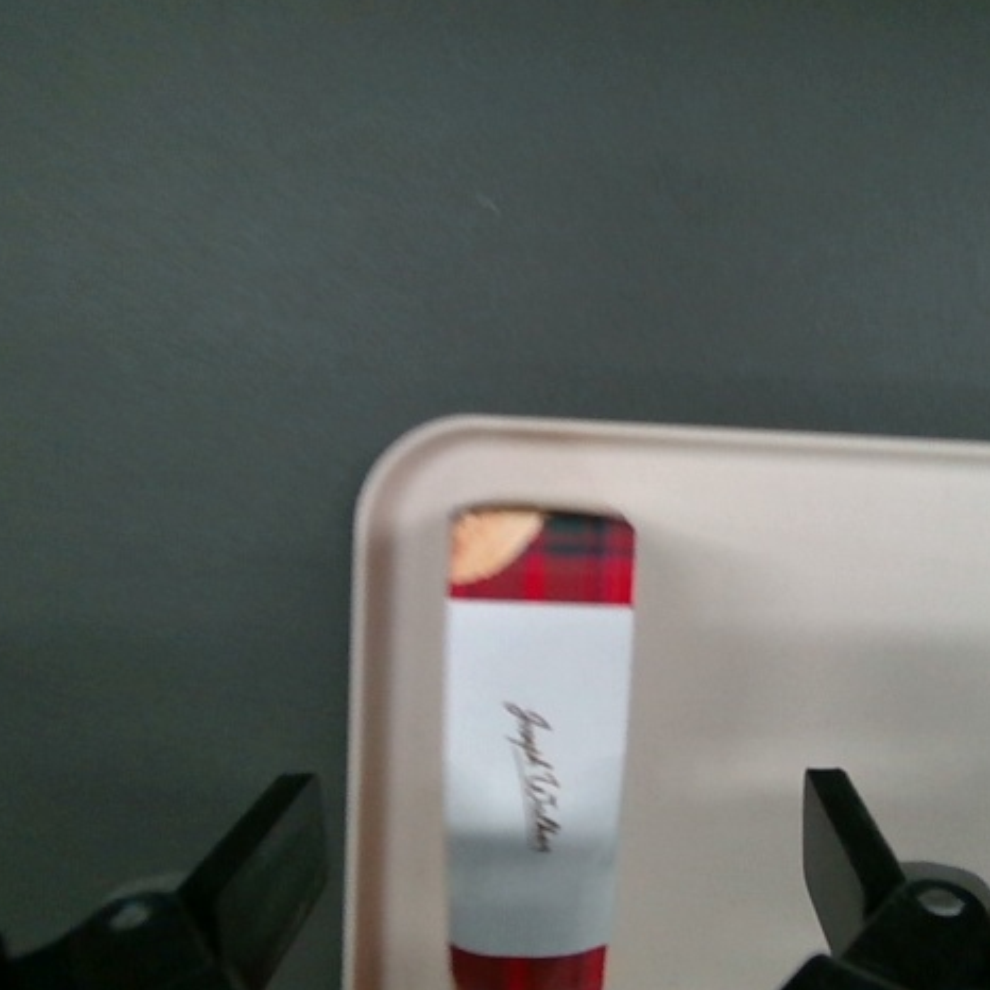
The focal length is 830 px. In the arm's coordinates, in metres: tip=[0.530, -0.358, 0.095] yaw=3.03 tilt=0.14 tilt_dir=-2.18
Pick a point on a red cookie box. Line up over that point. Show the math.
Red cookie box: at (540, 765)
Spot straight below the gripper: (556, 740)
Error right in the picture ≈ -0.004 m
Error up in the picture ≈ -0.006 m
Picture right, in the arm's axes = (cos(yaw), sin(yaw)) = (cos(3.03), sin(3.03)) = (-0.994, 0.111)
Picture up, in the arm's axes = (-sin(yaw), cos(yaw)) = (-0.111, -0.994)
Move = error right × picture right + error up × picture up = -0.004 × (-0.994, 0.111) + (-0.006) × (-0.111, -0.994) = (0.005, 0.006) m
Target = tip + move = (0.530, -0.358) + (0.005, 0.006) = (0.535, -0.352) m
Length of the move = √(0.005² + 0.006²) = 0.008 m
Already lined up (within 0.02 m)? 0.008 < 0.02, so yes
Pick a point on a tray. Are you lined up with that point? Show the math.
Tray: at (954, 585)
Spot straight below the gripper: (556, 740)
Error right in the picture ≈ 0.124 m
Error up in the picture ≈ 0.024 m
Picture right, in the arm's axes = (cos(yaw), sin(yaw)) = (cos(3.03), sin(3.03)) = (-0.994, 0.111)
Picture up, in the arm's axes = (-sin(yaw), cos(yaw)) = (-0.111, -0.994)
Move = error right × picture right + error up × picture up = 0.124 × (-0.994, 0.111) + 0.024 × (-0.111, -0.994) = (-0.126, -0.010) m
Target = tip + move = (0.530, -0.358) + (-0.126, -0.010) = (0.404, -0.368) m
Length of the move = √((-0.126)² + (-0.010)²) = 0.126 m
Lined up (within 0.02 m)? 0.126 ≥ 0.02, so no
